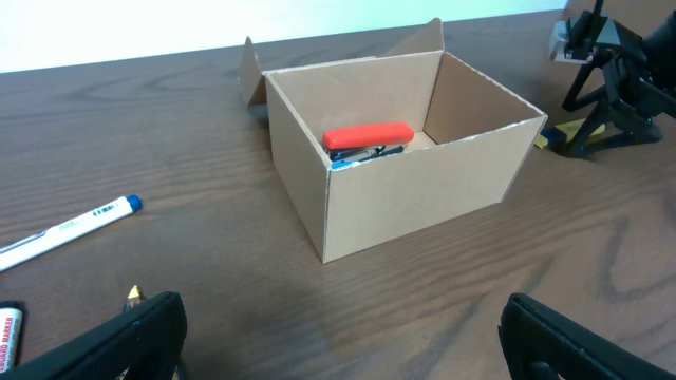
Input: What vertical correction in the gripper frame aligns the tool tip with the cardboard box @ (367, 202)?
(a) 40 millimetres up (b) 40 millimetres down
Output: (b) 40 millimetres down
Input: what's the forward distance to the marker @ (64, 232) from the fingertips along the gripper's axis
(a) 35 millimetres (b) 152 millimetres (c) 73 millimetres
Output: (b) 152 millimetres
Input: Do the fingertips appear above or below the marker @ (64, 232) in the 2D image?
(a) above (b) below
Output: (b) below
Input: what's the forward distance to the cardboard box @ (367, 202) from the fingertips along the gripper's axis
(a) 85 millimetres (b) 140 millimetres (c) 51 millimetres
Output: (b) 140 millimetres
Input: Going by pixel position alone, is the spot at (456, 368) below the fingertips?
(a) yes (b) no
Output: (a) yes
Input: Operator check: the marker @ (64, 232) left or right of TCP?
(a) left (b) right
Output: (a) left
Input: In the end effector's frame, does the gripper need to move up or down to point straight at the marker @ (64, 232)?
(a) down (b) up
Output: (a) down
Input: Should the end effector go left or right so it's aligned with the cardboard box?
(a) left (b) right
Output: (b) right
